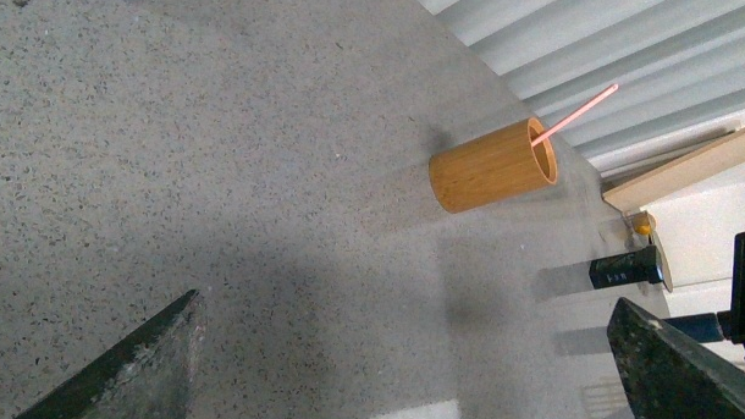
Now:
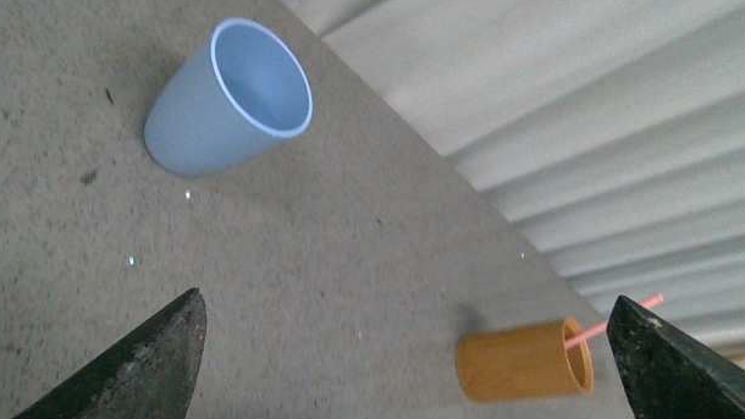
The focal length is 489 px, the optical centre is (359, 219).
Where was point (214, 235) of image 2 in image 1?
[174, 60]
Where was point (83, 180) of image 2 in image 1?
[16, 2]
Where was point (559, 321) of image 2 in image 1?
[524, 123]
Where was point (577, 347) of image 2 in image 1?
[541, 145]
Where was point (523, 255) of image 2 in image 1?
[482, 78]
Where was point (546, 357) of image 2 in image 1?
[514, 155]
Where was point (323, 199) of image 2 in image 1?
[278, 22]
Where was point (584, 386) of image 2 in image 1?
[550, 178]
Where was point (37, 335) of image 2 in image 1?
[20, 163]
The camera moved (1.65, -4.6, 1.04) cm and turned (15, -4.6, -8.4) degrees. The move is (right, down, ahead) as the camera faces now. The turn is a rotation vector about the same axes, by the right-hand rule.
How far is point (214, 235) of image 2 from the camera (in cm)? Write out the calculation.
Match in image 1: (174, 60)
Lens distortion: small
With the camera's turn undone = (174, 60) rotated by (-15, 4.6, 8.4) degrees = (240, 175)
Disparity in y = 175 - 235 = -60 px
Pixels from centre = 175 - 219 = -44 px
Depth = (focal length × move down - pixels from centre × move ahead) / disparity = (489 × (-4.6) - (-44) × 1.04) / (-60) = (-2249.4 - (-45.76)) / (-60) = -2203.64 / (-60) = 36.7 cm
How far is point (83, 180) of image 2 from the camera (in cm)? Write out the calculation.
Match in image 1: (16, 2)
Lens distortion: small
With the camera's turn undone = (16, 2) rotated by (-15, 4.6, 8.4) degrees = (118, 110)
Disparity in y = 110 - 180 = -70 px
Pixels from centre = 110 - 219 = -109 px
Depth = (focal length × move down - pixels from centre × move ahead) / disparity = (489 × (-4.6) - (-109) × 1.04) / (-70) = (-2249.4 - (-113.36)) / (-70) = -2136.04 / (-70) = 30.5 cm
